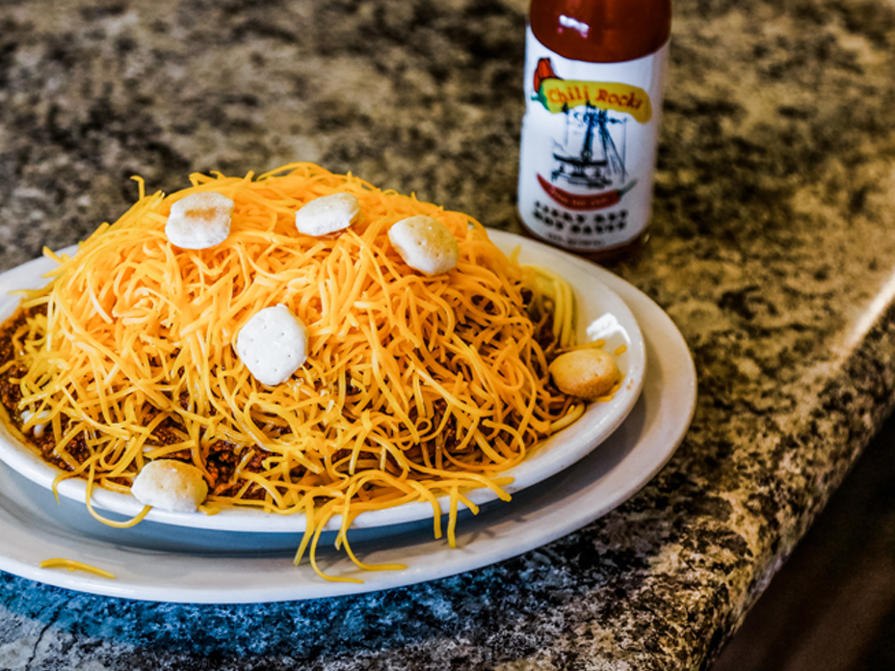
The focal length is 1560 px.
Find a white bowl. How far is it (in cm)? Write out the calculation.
Location: (375, 523)
Edges: (5, 463), (641, 379)
Size in pixels = √((641 - 5)² + (463 - 379)²) = 642 px
True size ≈ 19.7 cm
Distance = focal length · true size / size in pixels = 1560 · 19.7 / 642 = 47.9 cm
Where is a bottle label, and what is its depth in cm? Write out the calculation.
Location: (589, 146)
Edges: (582, 247), (593, 65)
Size in pixels = √((593 - 582)² + (247 - 65)²) = 182 px
True size ≈ 6.7 cm
Distance = focal length · true size / size in pixels = 1560 · 6.7 / 182 = 57.4 cm
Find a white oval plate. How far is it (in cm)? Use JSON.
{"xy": [44, 527], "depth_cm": 48.7}
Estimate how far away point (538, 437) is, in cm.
48.3
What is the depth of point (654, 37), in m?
0.543
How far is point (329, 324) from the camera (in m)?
0.468
